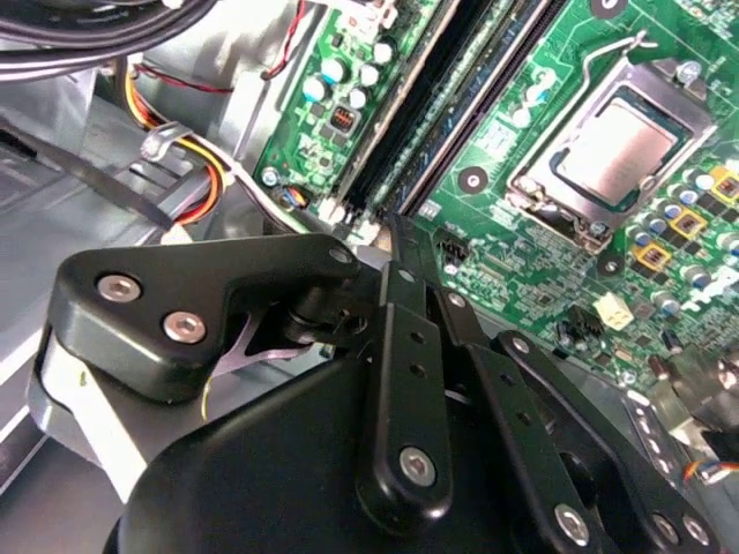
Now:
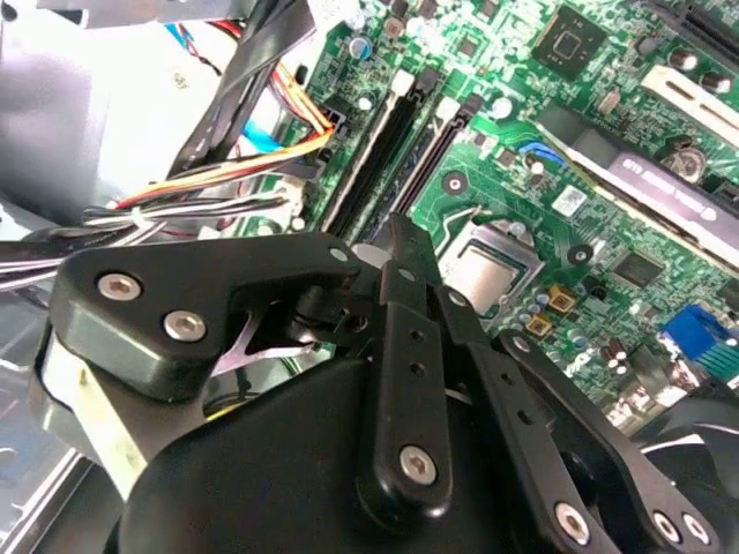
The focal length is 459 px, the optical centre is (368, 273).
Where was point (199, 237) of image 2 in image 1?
[237, 87]
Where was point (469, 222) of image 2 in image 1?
[622, 58]
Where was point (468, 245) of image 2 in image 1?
[613, 96]
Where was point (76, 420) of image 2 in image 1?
on the gripper
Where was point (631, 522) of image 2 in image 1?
on the gripper
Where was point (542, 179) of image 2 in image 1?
out of view
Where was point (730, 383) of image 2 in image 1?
out of view
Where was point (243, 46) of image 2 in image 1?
out of view
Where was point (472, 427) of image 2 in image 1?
on the gripper
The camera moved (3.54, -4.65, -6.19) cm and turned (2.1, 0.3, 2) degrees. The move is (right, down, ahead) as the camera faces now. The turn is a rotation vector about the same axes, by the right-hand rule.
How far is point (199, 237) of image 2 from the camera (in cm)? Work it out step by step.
Match in image 1: (237, 87)
Lens distortion: small
Corrected for the turn = (237, 87) rotated by (-2.1, -0.3, -2) degrees = (230, 111)
Disparity in y = 111 − 237 = -126 px
Pixels from centre = 111 − 273 = -162 px
Depth = (focal length × move down − pixels from centre × move ahead) ÷ disparity = (459 × (-4.65) − (-162) × (-6.19)) ÷ (-126) = (-2134.35 − 1002.78) ÷ (-126) = -3137.13 ÷ (-126) = 24.9 cm
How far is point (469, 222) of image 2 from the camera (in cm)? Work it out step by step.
Match in image 1: (622, 58)
Lens distortion: small
Corrected for the turn = (622, 58) rotated by (-2.1, -0.3, -2) degrees = (607, 70)
Disparity in y = 70 − 222 = -152 px
Pixels from centre = 70 − 273 = -203 px
Depth = (focal length × move down − pixels from centre × move ahead) ÷ disparity = (459 × (-4.65) − (-203) × (-6.19)) ÷ (-152) = (-2134.35 − 1256.57) ÷ (-152) = -3390.92 ÷ (-152) = 22.3 cm
